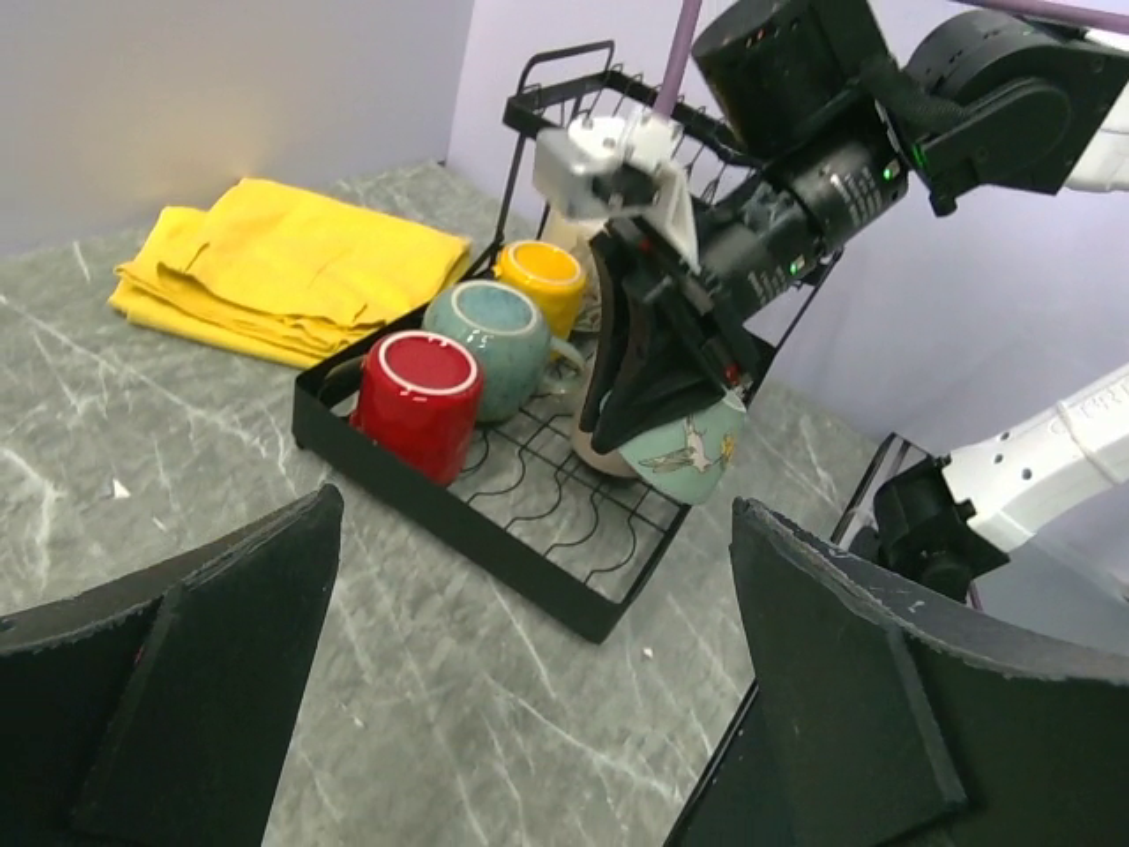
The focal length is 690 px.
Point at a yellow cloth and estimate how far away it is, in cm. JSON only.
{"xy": [284, 274], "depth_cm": 64.1}
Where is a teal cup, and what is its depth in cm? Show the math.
Location: (487, 316)
Edges: (468, 281), (533, 394)
Size in the image = √((533 - 468)² + (394 - 281)²) = 130 px
True size ≈ 10.7 cm
Distance from the camera = focal length · true size / size in the image = 690 · 10.7 / 130 = 56.8 cm
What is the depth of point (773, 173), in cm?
32.9
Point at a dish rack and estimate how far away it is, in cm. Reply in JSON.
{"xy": [577, 539], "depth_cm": 55.5}
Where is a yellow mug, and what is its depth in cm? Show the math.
Location: (538, 269)
Edges: (512, 243), (580, 311)
Size in the image = √((580 - 512)² + (311 - 243)²) = 96 px
True size ≈ 8.7 cm
Distance from the camera = focal length · true size / size in the image = 690 · 8.7 / 96 = 62.5 cm
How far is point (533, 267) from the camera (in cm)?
62.0
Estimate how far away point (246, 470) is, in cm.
51.3
